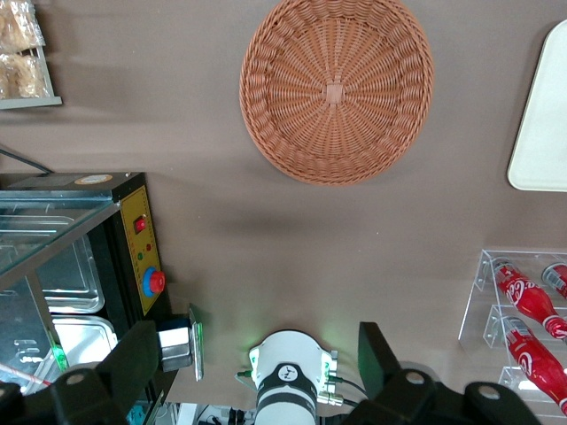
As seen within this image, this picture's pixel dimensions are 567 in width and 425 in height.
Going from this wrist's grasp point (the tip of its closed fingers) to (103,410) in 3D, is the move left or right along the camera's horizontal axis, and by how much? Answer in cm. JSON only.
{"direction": "left", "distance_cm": 3.4}

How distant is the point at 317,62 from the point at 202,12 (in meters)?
0.20

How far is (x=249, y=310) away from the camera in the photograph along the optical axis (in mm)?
760

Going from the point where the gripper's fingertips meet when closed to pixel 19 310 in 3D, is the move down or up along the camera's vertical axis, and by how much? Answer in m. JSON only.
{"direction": "down", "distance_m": 0.066}

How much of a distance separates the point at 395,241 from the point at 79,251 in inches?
23.19

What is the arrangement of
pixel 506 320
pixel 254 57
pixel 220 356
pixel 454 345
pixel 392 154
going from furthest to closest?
pixel 220 356
pixel 454 345
pixel 506 320
pixel 392 154
pixel 254 57

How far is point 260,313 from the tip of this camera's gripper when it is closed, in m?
0.62

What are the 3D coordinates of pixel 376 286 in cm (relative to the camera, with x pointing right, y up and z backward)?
(18.9, -14.4, -71.2)

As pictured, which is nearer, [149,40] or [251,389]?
[149,40]

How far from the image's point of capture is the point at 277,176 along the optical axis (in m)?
0.64

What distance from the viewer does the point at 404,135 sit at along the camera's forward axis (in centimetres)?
54.8

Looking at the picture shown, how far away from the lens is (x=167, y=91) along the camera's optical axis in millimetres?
595

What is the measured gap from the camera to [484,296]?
702mm

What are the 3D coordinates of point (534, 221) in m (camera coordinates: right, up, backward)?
(0.463, -0.008, -0.635)

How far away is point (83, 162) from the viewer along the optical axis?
0.66 meters

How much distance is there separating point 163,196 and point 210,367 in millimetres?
441

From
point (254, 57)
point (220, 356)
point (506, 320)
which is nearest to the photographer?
point (254, 57)

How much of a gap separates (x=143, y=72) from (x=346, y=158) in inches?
14.94

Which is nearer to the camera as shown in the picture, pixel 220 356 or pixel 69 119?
pixel 69 119

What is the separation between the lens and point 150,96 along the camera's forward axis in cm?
60.0

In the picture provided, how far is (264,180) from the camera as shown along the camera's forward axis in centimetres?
64.2

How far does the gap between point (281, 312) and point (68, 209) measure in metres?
0.46

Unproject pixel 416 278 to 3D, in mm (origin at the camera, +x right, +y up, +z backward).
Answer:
(267, -125, -698)

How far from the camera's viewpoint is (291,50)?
543 mm

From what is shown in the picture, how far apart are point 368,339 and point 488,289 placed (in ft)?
2.25

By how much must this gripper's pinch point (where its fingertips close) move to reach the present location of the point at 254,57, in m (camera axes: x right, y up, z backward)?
(-0.035, 0.292, -0.351)
